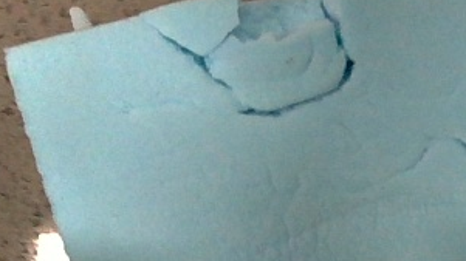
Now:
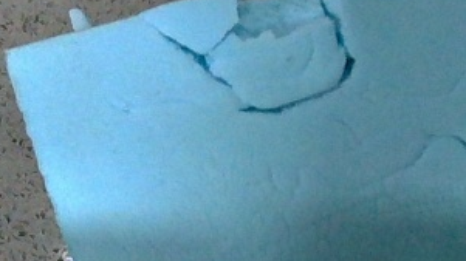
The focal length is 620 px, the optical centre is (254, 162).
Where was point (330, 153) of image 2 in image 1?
moved
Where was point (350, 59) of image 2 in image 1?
moved
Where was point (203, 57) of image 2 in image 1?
moved
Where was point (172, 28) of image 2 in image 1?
moved
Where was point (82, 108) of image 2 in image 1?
moved
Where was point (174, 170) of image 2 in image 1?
moved
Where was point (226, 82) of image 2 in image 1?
moved
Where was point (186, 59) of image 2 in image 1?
moved
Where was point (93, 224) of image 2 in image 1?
moved
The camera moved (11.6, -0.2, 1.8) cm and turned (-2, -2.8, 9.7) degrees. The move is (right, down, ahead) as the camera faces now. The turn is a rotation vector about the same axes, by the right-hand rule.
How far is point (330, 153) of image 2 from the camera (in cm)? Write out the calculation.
In image 1: it moved, so can't triangulate
Depth: about 6.8 cm
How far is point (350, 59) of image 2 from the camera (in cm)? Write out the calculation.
In image 1: it moved, so can't triangulate
Depth: about 6.8 cm
